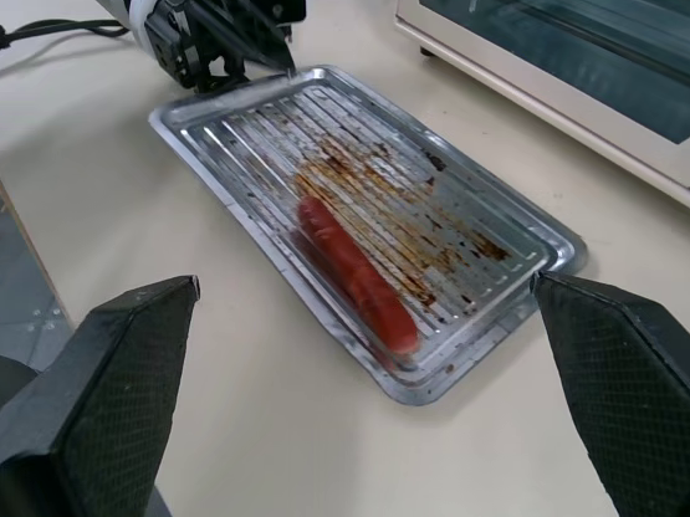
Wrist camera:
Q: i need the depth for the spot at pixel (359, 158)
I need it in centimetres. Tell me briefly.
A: The distance from the camera to the spot at pixel (359, 158) is 31.6 cm.
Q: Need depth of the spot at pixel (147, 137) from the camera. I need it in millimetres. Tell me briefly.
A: Measured from the camera, the spot at pixel (147, 137) is 336 mm away.
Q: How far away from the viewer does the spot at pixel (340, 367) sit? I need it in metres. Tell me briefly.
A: The spot at pixel (340, 367) lies at roughly 0.230 m from the camera.
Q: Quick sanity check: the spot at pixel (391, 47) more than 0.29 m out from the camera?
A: Yes
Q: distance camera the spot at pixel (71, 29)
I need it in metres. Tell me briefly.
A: From the lens, the spot at pixel (71, 29) is about 0.412 m away.
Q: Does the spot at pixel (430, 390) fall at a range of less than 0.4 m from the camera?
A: Yes
